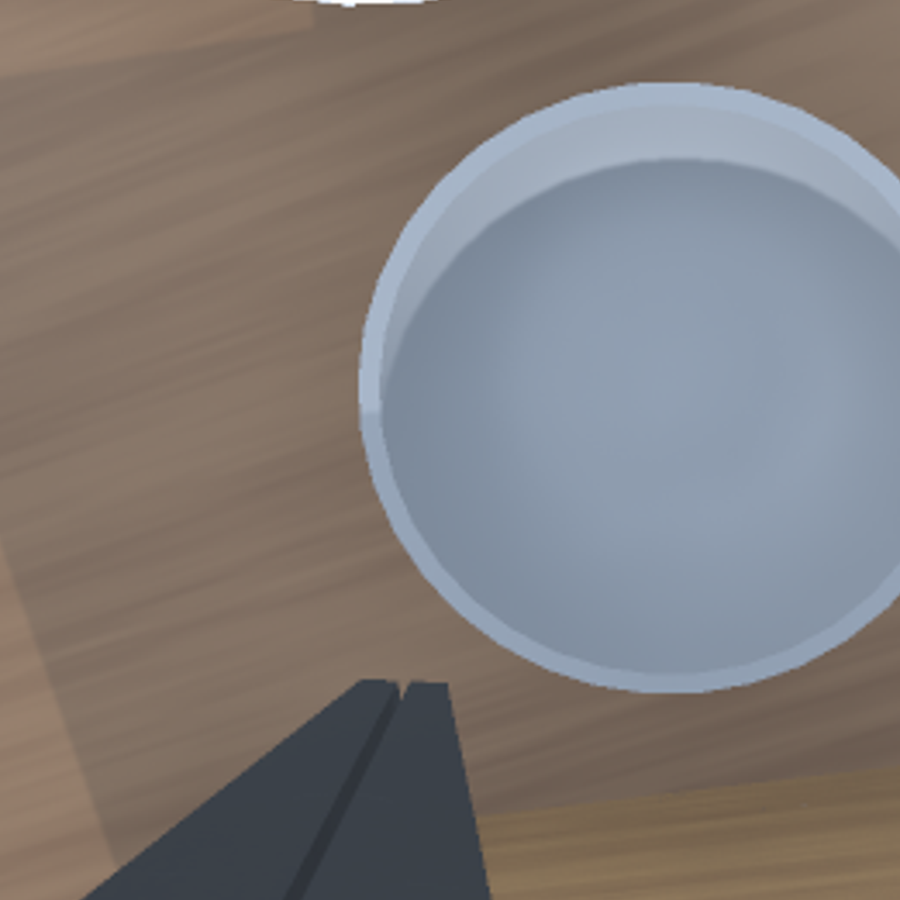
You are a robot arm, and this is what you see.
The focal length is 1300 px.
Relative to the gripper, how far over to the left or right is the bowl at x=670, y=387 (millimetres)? Maybe 25 millimetres right.
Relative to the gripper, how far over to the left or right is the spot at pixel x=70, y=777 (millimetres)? Maybe 78 millimetres left.
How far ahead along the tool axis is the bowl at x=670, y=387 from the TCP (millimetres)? The bowl at x=670, y=387: 96 millimetres.
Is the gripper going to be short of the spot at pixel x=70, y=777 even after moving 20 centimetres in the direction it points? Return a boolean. False
